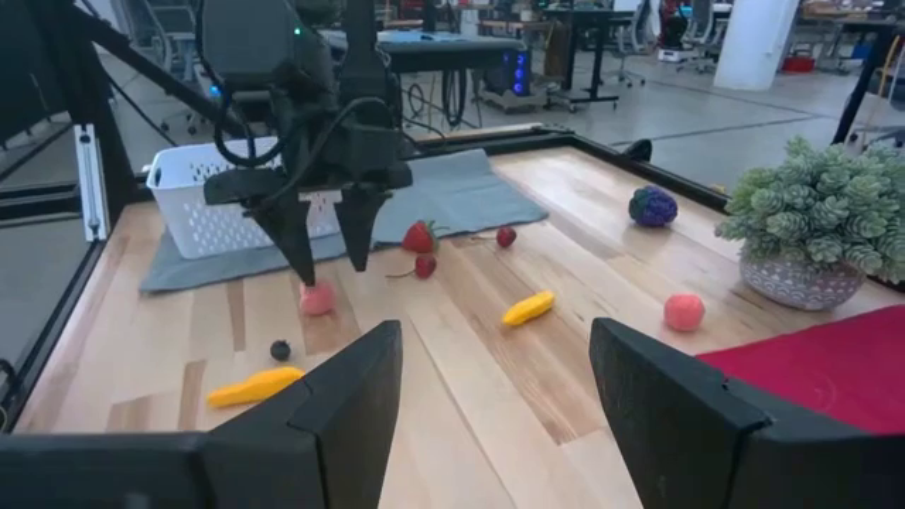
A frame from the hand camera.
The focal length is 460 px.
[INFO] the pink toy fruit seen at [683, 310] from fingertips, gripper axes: 17.9 cm to the right, 11.8 cm down, 24.3 cm forward
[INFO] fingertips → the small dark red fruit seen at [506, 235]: 40.3 cm
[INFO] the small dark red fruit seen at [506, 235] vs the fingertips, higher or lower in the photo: higher
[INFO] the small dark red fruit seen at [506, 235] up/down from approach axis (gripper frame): 10.0 cm down
